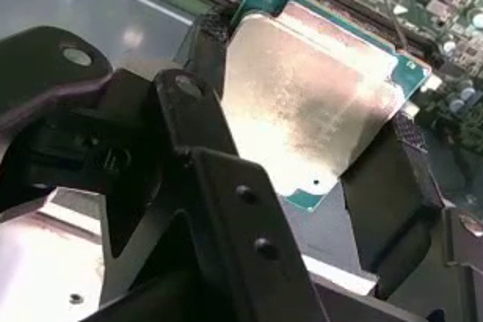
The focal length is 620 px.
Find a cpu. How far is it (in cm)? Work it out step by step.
Location: (312, 109)
Edges: (230, 37), (369, 142)
Span in the image = √((369 − 230)² + (142 − 37)²) = 174 px
Physical span ≈ 4.3 cm
Distance = focal length × physical span / span in the image = 620 × 4.3 / 174 = 15.3 cm
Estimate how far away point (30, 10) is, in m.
0.26
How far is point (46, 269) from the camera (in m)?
0.43
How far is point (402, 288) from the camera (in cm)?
11.9
